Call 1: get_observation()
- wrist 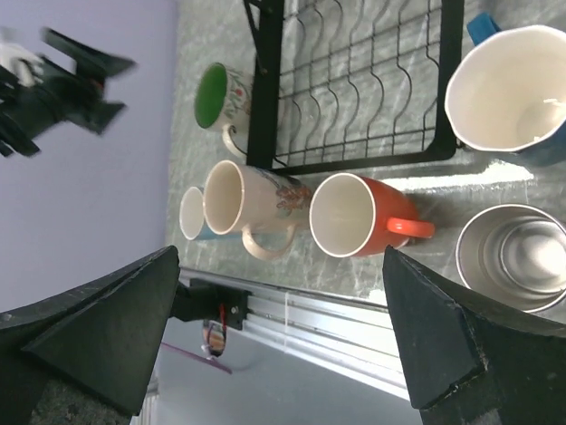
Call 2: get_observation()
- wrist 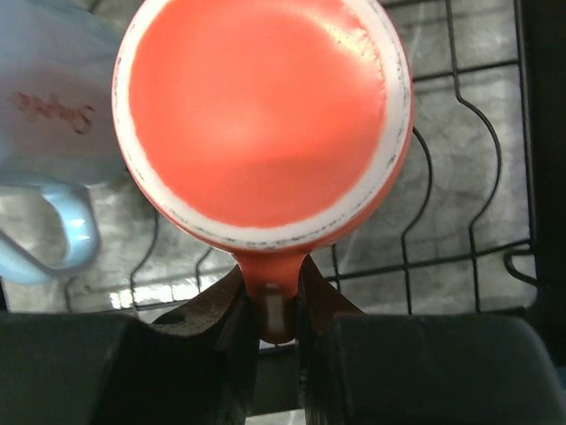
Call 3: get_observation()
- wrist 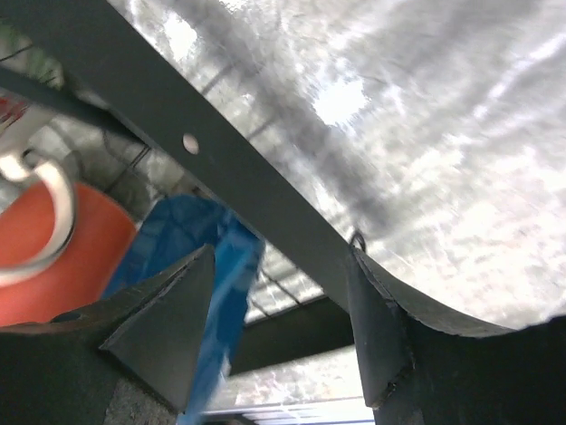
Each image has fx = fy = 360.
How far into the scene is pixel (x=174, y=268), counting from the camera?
0.116 m
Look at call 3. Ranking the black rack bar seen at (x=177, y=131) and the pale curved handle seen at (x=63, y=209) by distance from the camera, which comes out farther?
the pale curved handle
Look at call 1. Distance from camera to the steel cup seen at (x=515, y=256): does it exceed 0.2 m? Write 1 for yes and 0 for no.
1
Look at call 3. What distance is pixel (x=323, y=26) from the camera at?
0.163 m
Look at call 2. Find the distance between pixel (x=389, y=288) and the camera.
0.204 m
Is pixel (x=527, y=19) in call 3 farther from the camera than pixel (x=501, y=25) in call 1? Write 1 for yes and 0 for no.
0
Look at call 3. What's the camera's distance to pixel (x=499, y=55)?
0.157 m
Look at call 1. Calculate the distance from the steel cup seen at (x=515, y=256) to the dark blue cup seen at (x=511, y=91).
0.139 m
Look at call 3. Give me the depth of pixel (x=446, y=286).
0.272 m
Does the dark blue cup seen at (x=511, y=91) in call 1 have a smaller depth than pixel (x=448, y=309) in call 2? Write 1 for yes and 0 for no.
0
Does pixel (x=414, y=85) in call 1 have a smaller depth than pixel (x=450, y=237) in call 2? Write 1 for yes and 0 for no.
0
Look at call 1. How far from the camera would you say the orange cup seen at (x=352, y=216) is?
0.397 m
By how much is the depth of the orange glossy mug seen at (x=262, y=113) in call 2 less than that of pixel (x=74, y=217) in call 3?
0.132 m
